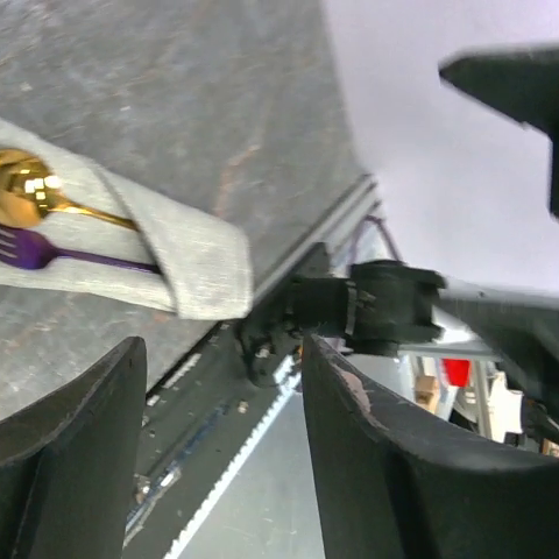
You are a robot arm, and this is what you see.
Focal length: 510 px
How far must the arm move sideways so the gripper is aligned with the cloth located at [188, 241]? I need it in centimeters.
Left 2.8 cm
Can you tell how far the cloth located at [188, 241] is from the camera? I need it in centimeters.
38.8 cm
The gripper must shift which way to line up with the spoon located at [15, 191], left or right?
Left
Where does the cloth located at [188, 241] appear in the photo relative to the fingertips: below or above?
Above
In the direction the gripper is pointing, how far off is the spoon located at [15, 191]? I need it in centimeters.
12.8 cm
